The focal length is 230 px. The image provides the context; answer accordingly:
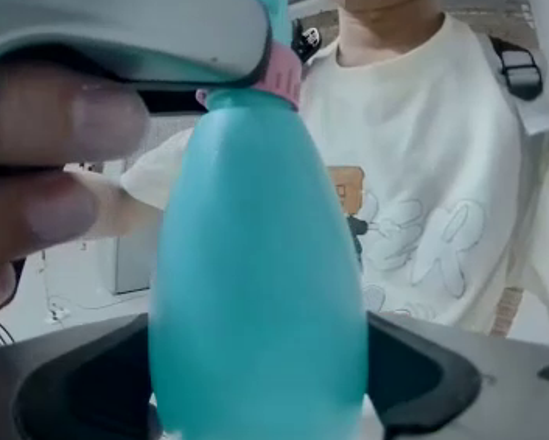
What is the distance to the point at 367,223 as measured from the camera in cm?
19.1

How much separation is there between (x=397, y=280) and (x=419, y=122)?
4.87 inches

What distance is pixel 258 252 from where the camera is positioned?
0.07m

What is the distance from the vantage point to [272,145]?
0.07 m

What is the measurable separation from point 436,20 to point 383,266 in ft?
0.78

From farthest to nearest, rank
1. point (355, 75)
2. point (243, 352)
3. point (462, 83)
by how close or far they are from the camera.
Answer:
1. point (355, 75)
2. point (462, 83)
3. point (243, 352)

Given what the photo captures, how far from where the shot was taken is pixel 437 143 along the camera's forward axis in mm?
152

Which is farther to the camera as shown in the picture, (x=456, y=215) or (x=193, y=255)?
(x=456, y=215)

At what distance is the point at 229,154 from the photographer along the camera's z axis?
0.231ft

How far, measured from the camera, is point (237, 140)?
7.1 centimetres

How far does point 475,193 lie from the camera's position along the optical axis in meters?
0.14

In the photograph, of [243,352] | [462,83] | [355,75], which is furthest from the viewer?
[355,75]

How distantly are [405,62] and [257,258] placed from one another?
204mm

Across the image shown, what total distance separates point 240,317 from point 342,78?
234 millimetres

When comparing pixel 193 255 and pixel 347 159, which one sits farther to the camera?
pixel 347 159

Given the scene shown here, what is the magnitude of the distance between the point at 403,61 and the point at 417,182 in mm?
104

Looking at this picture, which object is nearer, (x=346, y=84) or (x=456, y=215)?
(x=456, y=215)

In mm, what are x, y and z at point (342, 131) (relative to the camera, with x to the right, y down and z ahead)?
(65, -82, 206)

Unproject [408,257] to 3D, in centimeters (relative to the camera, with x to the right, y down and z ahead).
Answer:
(10.1, 2.9, 16.7)

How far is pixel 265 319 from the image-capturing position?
0.07 metres

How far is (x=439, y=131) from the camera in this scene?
0.15 metres

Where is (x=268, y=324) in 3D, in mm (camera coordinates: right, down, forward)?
(-2, 30, 65)

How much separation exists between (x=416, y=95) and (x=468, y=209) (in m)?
0.10
